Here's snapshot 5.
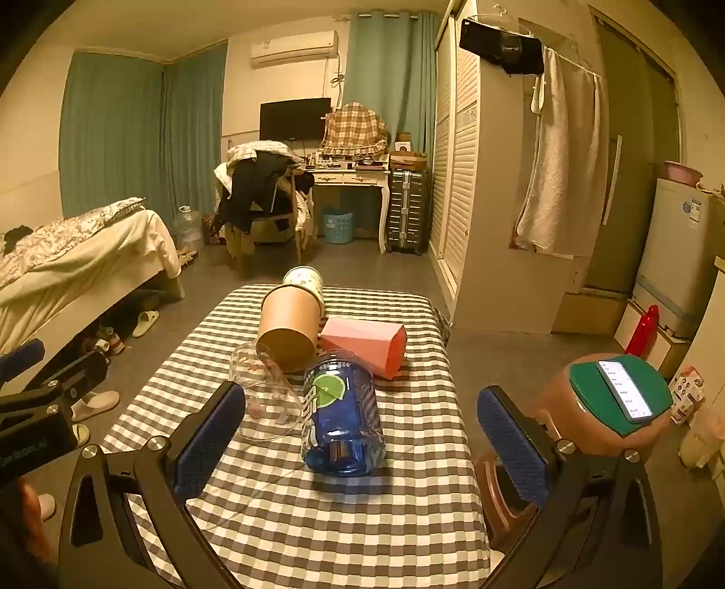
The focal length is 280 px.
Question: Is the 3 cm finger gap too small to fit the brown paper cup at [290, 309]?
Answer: yes

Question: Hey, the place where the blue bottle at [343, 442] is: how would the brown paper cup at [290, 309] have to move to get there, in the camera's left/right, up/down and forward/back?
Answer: right 7.2 cm, down 9.4 cm, back 14.3 cm

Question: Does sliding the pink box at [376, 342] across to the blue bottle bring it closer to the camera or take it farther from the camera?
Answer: closer

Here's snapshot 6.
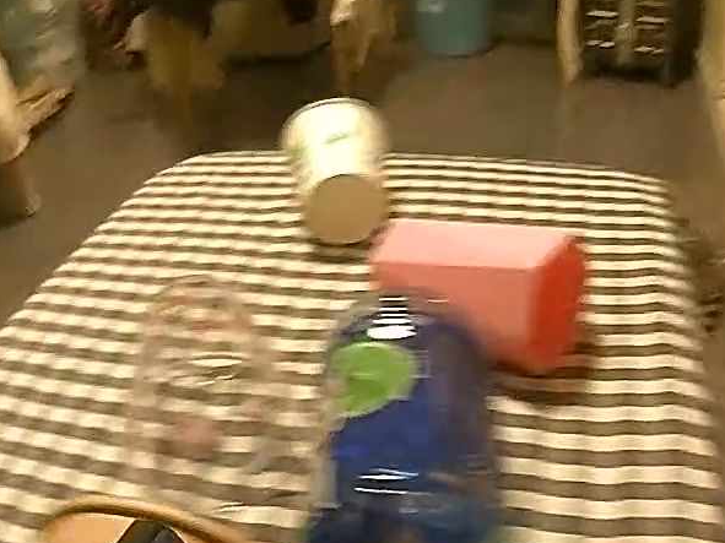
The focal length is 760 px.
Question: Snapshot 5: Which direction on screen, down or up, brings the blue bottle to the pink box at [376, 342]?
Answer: up

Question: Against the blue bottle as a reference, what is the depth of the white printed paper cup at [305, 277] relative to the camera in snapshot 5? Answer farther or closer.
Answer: farther

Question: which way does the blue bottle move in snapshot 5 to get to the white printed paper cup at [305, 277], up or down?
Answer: up

